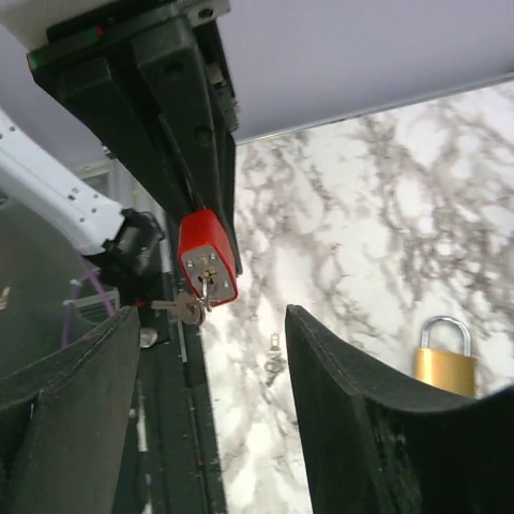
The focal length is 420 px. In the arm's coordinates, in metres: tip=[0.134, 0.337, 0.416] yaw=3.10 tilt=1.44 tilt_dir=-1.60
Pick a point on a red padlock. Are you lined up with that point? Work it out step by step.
Red padlock: at (206, 254)
Spot straight below the gripper: (271, 460)
Offset right in the picture ≈ -0.004 m
Offset up in the picture ≈ 0.032 m
Picture right, in the arm's axes = (cos(yaw), sin(yaw)) = (cos(3.10), sin(3.10)) = (-0.999, 0.042)
Picture up, in the arm's axes = (-sin(yaw), cos(yaw)) = (-0.042, -0.999)
Move = offset right × picture right + offset up × picture up = -0.004 × (-0.999, 0.042) + 0.032 × (-0.042, -0.999) = (0.003, -0.032) m
Goal = tip + move = (0.134, 0.337) + (0.003, -0.032) = (0.137, 0.305) m
Distance to move = √(0.003² + (-0.032)²) = 0.032 m
Lined up (within 0.02 m)? 0.032 ≥ 0.02, so no
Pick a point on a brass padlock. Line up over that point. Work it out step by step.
Brass padlock: at (446, 369)
Spot straight below the gripper: (271, 460)
Offset right in the picture ≈ 0.213 m
Offset up in the picture ≈ 0.089 m
Picture right, in the arm's axes = (cos(yaw), sin(yaw)) = (cos(3.10), sin(3.10)) = (-0.999, 0.042)
Picture up, in the arm's axes = (-sin(yaw), cos(yaw)) = (-0.042, -0.999)
Move = offset right × picture right + offset up × picture up = 0.213 × (-0.999, 0.042) + 0.089 × (-0.042, -0.999) = (-0.217, -0.080) m
Goal = tip + move = (0.134, 0.337) + (-0.217, -0.080) = (-0.083, 0.257) m
Distance to move = √((-0.217)² + (-0.080)²) = 0.231 m
Lined up already (within 0.02 m)? 0.231 ≥ 0.02, so no
